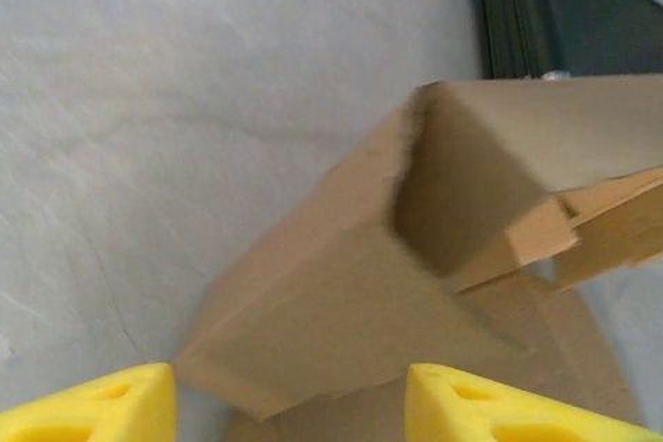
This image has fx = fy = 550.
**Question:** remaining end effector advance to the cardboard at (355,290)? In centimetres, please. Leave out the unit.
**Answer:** 3.9

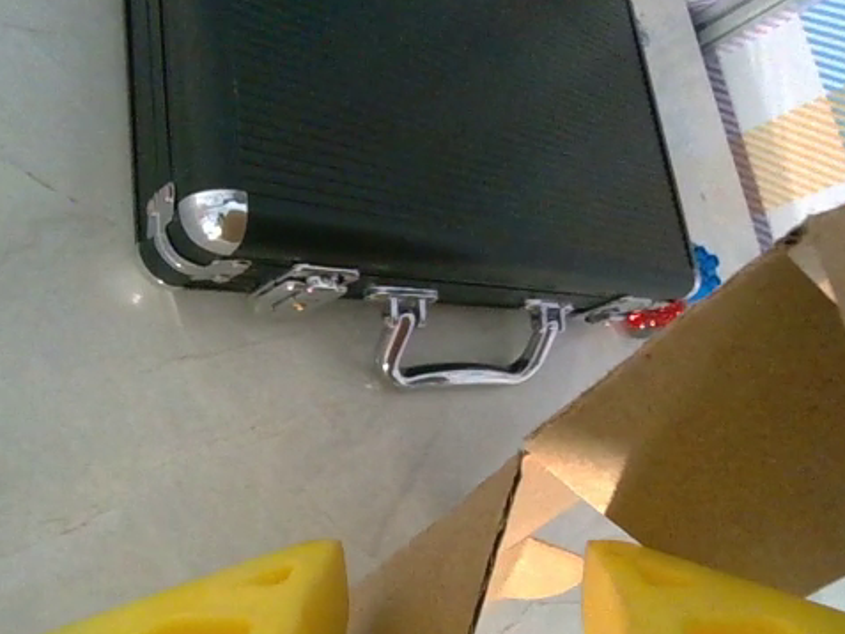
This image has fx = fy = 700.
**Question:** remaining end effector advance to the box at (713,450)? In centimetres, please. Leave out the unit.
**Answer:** 0.7

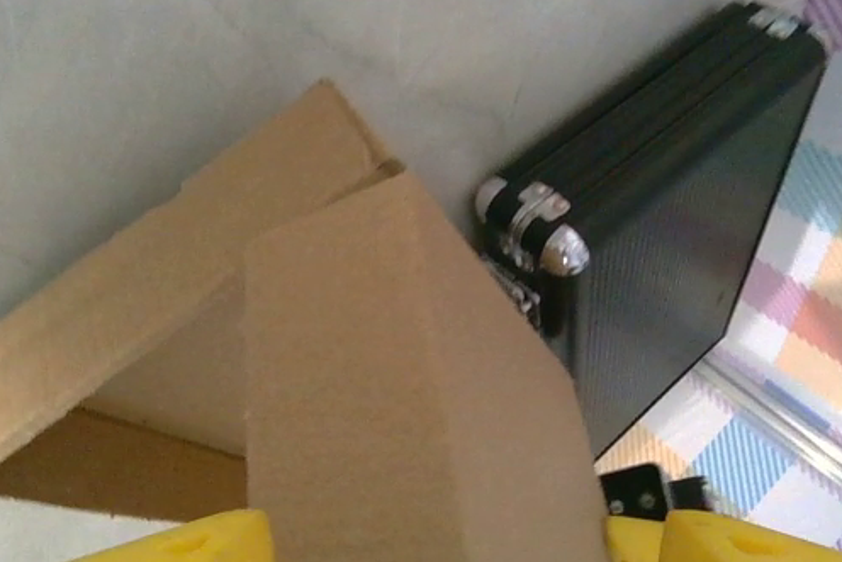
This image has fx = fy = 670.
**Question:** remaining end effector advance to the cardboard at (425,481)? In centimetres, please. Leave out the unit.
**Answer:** 1.7

